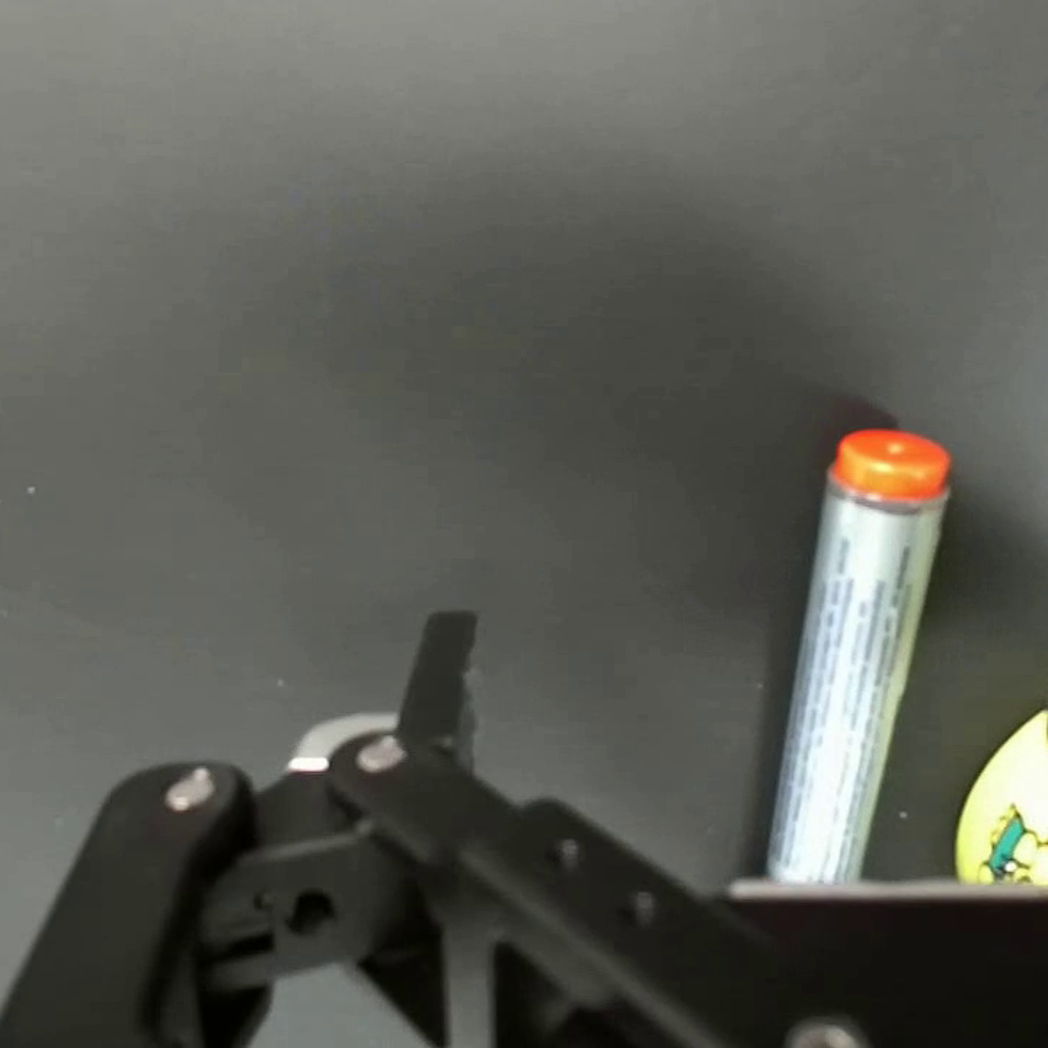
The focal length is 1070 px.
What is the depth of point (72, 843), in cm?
22.6
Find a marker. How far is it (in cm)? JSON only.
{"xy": [888, 478], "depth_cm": 16.7}
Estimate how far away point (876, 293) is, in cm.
17.2
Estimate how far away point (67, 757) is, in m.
0.22
